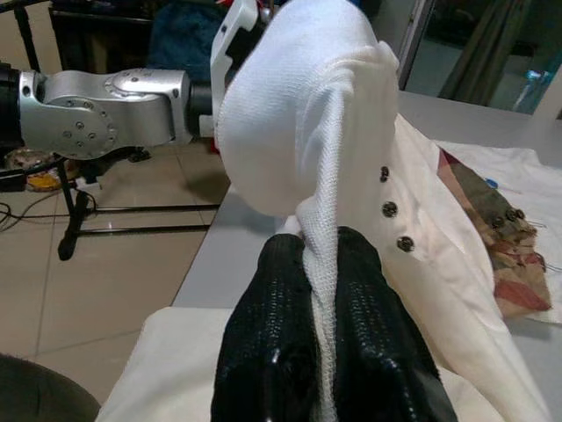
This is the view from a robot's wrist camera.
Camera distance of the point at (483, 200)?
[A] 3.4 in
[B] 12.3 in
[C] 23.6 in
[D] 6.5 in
[B]
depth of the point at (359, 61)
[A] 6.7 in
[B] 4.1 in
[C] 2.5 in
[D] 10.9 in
[B]
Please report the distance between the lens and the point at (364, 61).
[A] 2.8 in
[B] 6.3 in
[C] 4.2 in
[C]
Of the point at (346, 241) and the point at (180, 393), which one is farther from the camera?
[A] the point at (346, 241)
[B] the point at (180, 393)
[B]
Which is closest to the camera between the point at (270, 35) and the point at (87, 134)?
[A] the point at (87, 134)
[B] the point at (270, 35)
[B]
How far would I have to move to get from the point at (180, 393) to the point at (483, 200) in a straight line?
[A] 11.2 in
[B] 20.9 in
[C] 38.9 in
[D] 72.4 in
[A]
